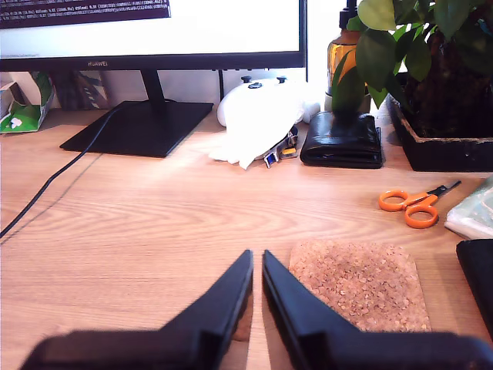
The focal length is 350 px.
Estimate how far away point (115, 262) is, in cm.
32.7
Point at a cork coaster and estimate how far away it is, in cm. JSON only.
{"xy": [367, 281], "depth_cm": 27.1}
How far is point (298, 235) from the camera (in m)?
0.331
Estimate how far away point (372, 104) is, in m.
0.557
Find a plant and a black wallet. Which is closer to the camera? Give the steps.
Plant: at (418, 36), depth ≈ 35.8 cm
Black wallet: at (341, 140), depth ≈ 42.3 cm
Compare the depths: 35.8 < 42.3
Answer: plant
